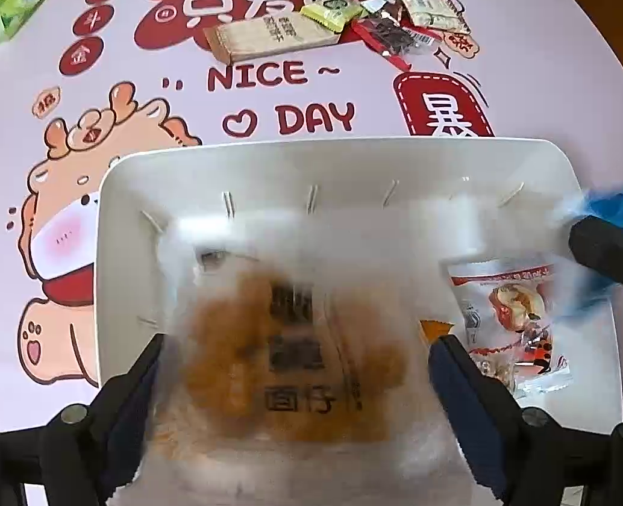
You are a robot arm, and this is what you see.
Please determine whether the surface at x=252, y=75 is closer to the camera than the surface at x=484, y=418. No.
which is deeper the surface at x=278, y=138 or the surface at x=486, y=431 I'd go with the surface at x=278, y=138.
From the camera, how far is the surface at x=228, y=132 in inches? 11.6 inches.
